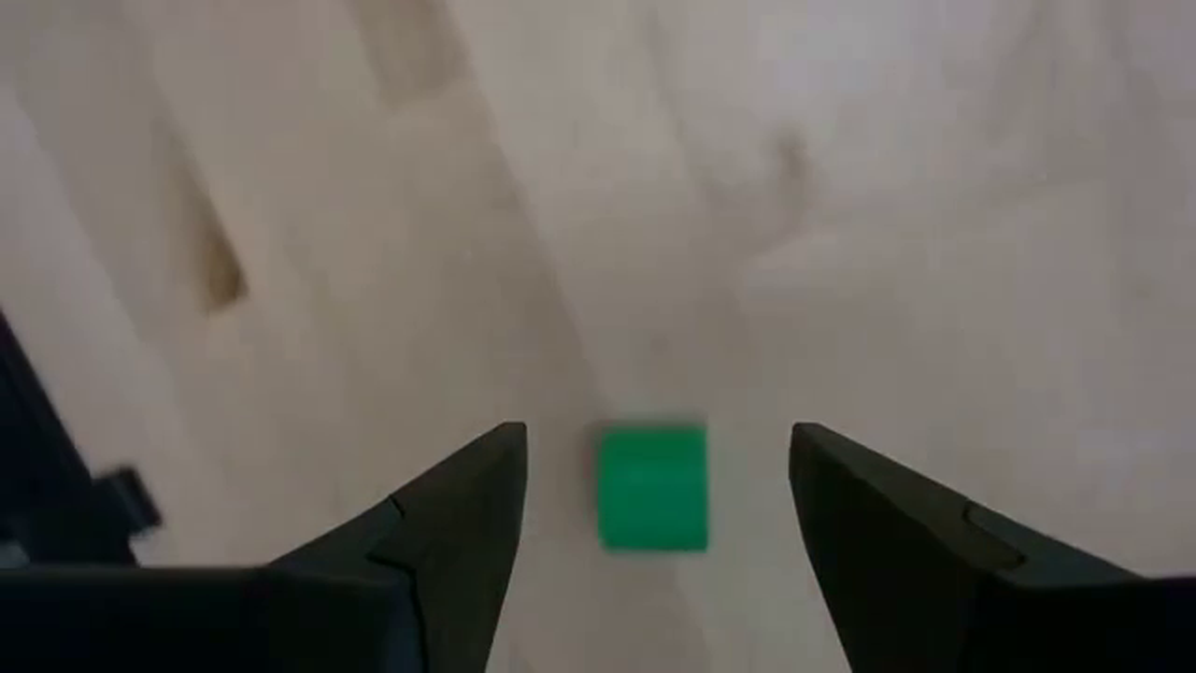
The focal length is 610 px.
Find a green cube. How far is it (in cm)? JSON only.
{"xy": [651, 488], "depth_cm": 16.8}
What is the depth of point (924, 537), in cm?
6.8
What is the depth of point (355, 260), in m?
0.188
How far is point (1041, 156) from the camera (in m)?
0.154
